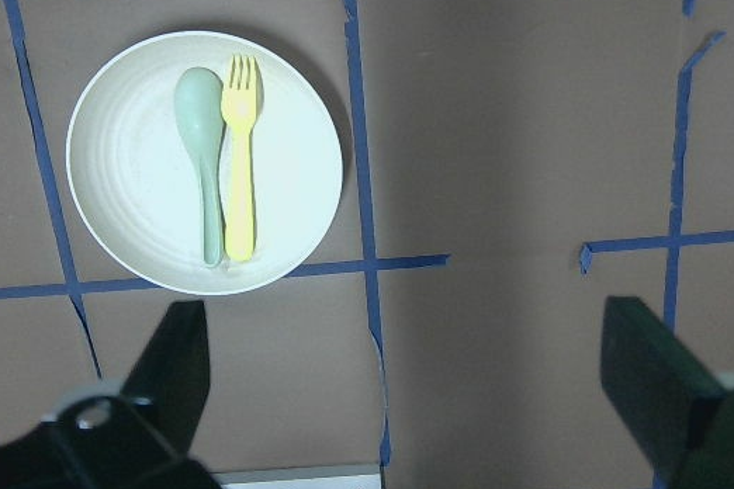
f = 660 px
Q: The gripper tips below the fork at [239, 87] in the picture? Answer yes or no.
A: Yes.
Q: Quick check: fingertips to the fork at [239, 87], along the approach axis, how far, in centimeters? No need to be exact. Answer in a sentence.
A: The forward offset of the fork at [239, 87] from the gripper's fingertips along the gripper's axis is 32 cm.
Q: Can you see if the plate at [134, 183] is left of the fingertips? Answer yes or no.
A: yes
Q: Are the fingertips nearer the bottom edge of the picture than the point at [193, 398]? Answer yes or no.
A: No.
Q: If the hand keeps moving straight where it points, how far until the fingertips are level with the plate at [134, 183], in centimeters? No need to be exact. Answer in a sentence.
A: Moving straight along its axis, the tool tip reaches the level of the plate at [134, 183] after 34 cm.
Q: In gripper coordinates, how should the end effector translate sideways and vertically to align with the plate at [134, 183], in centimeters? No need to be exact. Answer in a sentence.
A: In the end effector's frame, pointing the fingers straight at the plate at [134, 183] calls for a shift of 19 cm left and 5 cm down.
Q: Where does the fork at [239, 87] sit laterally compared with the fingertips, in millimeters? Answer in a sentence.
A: Lining my fingers up with the fork at [239, 87] takes a sideways move of 101 mm left.
